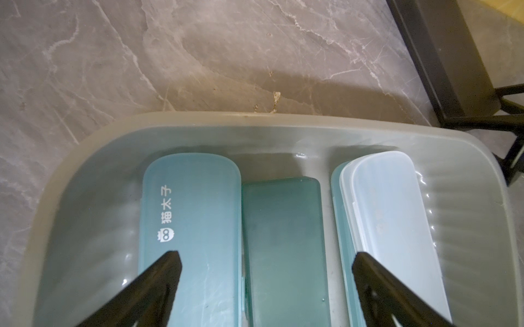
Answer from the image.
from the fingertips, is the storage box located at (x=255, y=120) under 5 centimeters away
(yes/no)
no
